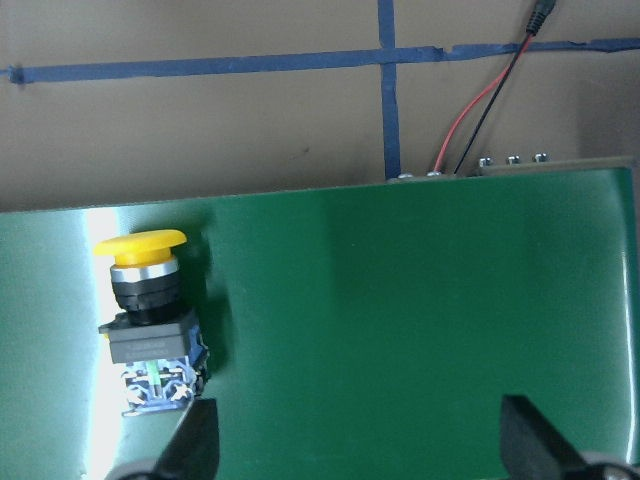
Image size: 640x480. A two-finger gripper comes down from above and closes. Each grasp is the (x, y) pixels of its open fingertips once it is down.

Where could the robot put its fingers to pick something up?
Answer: [[87, 331], [218, 313]]

